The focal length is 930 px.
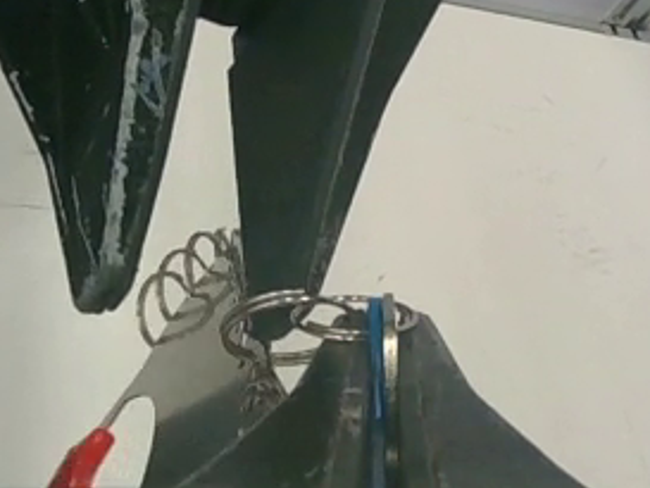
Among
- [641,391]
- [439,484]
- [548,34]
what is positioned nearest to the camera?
[439,484]

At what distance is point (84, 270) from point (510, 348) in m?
0.529

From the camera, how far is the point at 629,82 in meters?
0.891

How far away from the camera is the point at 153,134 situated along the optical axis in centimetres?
13.8

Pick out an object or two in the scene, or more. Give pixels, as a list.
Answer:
- rings [301,320]

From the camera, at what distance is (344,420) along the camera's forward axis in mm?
100

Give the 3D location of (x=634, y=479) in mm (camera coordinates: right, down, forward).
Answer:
(212, 161, 622)

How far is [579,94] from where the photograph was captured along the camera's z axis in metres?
0.846

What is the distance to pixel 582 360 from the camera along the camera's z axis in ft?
2.181

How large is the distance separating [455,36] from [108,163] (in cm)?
71.4

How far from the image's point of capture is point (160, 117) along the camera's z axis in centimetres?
13.7

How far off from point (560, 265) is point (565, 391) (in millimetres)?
111

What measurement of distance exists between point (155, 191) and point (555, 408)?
538mm

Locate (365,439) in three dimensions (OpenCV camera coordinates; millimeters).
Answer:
(4, 20, 98)

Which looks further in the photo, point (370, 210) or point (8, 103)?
point (370, 210)

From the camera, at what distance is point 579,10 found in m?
0.981

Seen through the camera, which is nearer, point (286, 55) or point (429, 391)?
point (429, 391)

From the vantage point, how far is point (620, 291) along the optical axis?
28.38 inches
